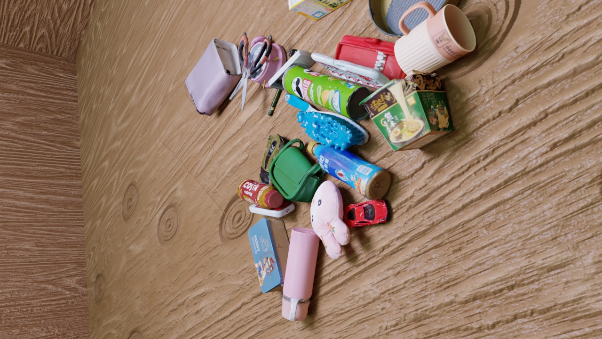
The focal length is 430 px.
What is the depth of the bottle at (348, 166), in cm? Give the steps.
Edges: (307, 146), (388, 191)
True size parallel to the image plane: about 18.9 cm
Apparent size = sqrt((388 - 307)^2 + (191 - 146)^2) = 93 px
Depth = focal length * true size / apparent size = 430 * 18.9 / 93 = 87.4 cm
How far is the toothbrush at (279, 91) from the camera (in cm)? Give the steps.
Edges: (293, 49), (269, 116)
True size parallel to the image plane: about 18.4 cm
Apparent size = sqrt((293 - 269)^2 + (116 - 49)^2) = 71 px
Depth = focal length * true size / apparent size = 430 * 18.4 / 71 = 111.4 cm
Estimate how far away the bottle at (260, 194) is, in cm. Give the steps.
Edges: (238, 187), (283, 201)
True size parallel to the image plane: about 11.6 cm
Apparent size = sqrt((283 - 238)^2 + (201 - 187)^2) = 47 px
Depth = focal length * true size / apparent size = 430 * 11.6 / 47 = 106.1 cm
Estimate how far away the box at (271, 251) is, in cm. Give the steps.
Edges: (263, 217), (280, 290)
True size parallel to the image plane: about 18.2 cm
Apparent size = sqrt((280 - 263)^2 + (290 - 217)^2) = 75 px
Depth = focal length * true size / apparent size = 430 * 18.2 / 75 = 104.3 cm
